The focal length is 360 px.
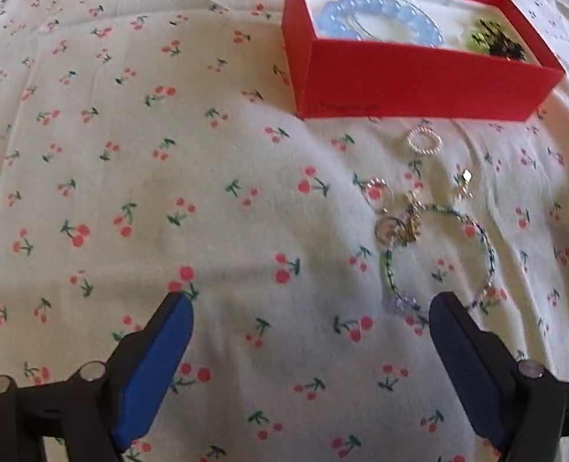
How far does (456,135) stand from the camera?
0.200 metres

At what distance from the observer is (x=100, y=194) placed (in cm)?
16.6

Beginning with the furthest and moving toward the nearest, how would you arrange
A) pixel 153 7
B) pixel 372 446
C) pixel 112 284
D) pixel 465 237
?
1. pixel 153 7
2. pixel 465 237
3. pixel 112 284
4. pixel 372 446

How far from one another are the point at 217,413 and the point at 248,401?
0.047 ft

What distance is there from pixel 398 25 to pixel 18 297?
0.874 ft

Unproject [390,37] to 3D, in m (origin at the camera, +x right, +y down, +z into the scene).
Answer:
(0.061, -0.113, 0.181)

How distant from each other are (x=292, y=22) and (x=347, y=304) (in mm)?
160

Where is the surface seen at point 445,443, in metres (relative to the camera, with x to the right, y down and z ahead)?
(0.071, 0.099, 0.131)

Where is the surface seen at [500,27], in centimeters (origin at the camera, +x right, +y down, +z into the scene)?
(16.2, -15.1, 20.1)

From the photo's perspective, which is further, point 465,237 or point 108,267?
point 465,237

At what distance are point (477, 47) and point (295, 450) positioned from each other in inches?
9.95

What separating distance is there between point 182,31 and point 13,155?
13.9 cm

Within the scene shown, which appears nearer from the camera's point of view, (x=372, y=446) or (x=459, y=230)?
(x=372, y=446)

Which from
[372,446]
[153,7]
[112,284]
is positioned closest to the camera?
[372,446]

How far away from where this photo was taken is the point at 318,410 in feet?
0.442

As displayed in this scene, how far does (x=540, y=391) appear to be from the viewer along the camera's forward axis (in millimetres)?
59

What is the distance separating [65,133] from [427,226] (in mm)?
213

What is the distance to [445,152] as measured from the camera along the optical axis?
19.3 centimetres

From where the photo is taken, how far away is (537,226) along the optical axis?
18.4 centimetres

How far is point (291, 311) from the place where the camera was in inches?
6.01

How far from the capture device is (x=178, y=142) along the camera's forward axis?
177 mm

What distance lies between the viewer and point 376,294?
6.31 inches

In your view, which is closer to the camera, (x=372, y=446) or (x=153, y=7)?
(x=372, y=446)
